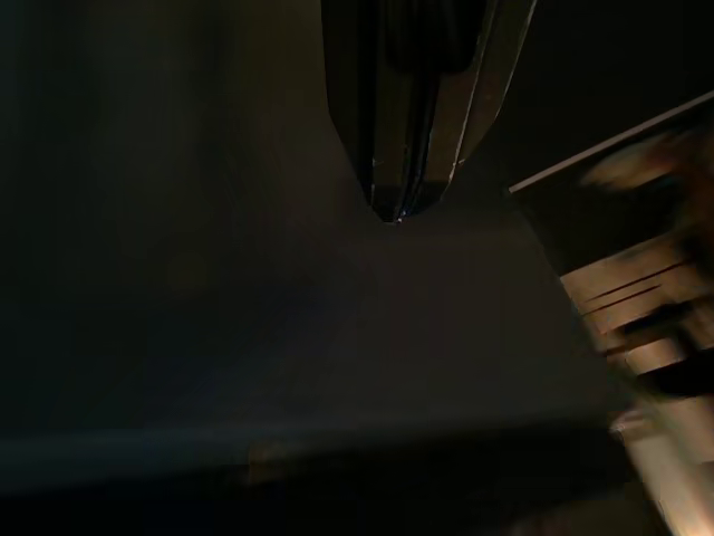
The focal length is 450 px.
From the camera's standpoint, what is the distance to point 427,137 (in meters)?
0.08

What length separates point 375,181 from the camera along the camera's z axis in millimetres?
86

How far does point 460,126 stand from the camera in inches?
3.03

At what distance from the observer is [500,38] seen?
0.07m

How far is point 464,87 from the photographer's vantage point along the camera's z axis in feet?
0.23

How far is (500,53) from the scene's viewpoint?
69mm

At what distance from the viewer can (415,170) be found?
0.08m

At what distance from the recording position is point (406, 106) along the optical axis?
0.07m

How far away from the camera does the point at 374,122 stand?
0.248 feet
